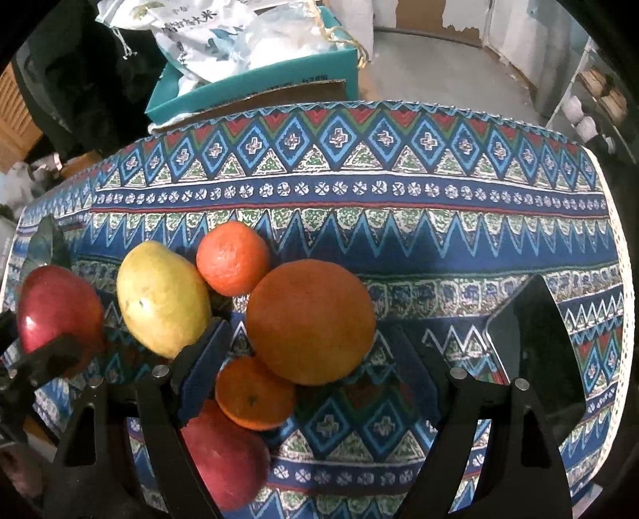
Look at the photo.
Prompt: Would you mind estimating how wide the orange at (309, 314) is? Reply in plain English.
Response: I'd estimate 6.3 cm.

